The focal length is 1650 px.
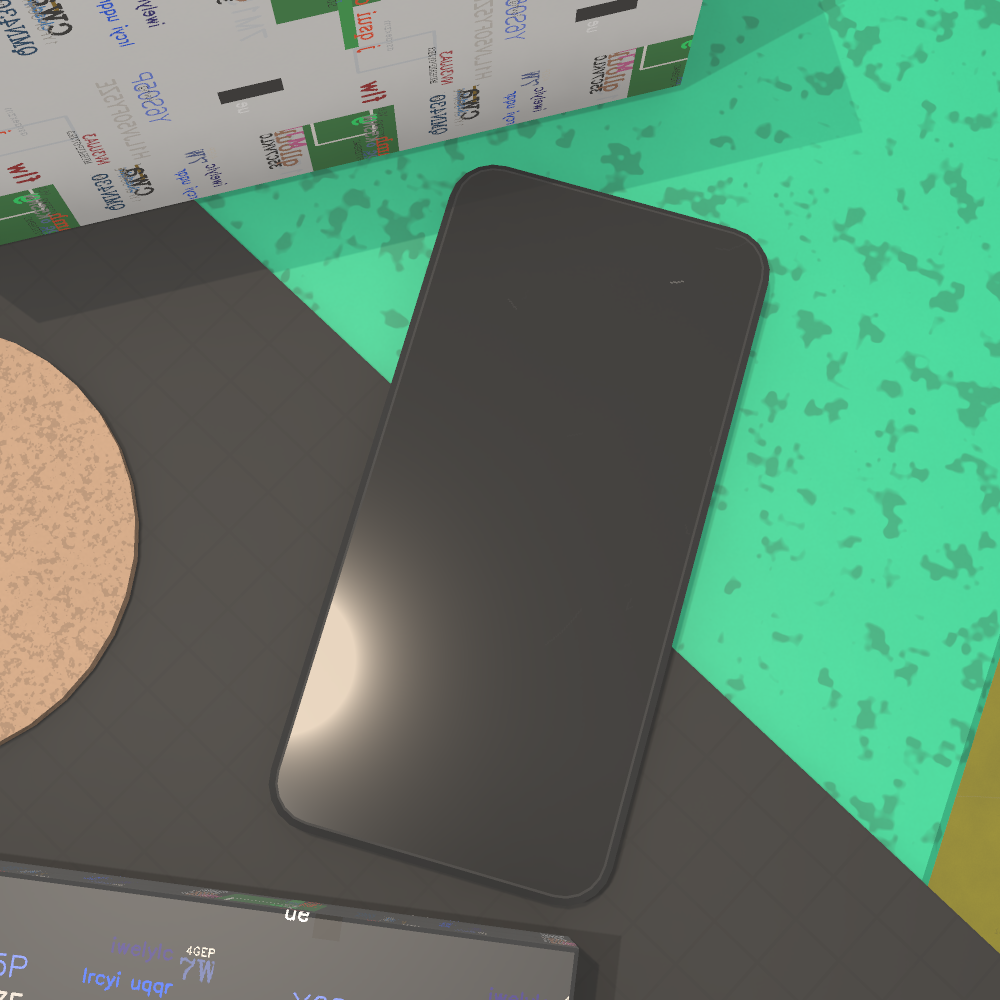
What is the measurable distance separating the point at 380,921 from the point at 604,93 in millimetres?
186

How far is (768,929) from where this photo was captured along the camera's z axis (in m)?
0.336

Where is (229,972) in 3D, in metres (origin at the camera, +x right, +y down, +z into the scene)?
(-0.048, 0.084, 0.294)

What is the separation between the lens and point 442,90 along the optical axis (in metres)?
0.345

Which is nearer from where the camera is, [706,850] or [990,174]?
[706,850]

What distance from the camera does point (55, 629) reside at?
343 millimetres

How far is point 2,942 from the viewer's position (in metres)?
0.295

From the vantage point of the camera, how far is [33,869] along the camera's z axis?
1.046ft

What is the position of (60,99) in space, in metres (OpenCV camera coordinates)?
(-0.082, -0.075, 0.308)

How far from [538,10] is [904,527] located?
13.4 centimetres

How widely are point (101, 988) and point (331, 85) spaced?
0.583ft

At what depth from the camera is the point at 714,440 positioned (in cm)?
34.8

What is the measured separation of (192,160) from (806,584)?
158mm

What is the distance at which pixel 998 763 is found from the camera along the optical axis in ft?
3.915

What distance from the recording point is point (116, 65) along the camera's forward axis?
0.301 meters

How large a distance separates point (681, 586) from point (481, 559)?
0.042 metres

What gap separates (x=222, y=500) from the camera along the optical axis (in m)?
0.353

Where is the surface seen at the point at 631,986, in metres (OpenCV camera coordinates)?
(0.027, 0.098, 0.334)

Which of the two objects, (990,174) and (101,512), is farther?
(990,174)

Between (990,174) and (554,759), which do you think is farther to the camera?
(990,174)

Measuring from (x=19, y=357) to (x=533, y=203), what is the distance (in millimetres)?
116
